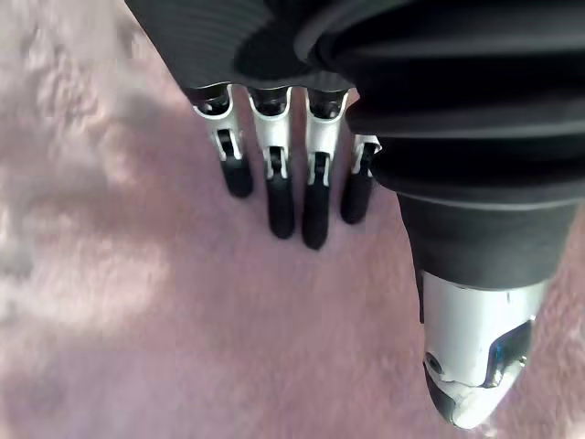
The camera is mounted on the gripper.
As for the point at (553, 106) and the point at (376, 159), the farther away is the point at (376, 159).
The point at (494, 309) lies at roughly 2.5 in from the camera.
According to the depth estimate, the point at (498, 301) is 2.5 in from the camera.
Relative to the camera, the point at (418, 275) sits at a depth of 3.1 in.
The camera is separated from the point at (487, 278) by 2.4 in.
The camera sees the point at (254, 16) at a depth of 2.7 in.
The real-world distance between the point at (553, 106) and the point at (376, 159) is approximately 1.4 in.
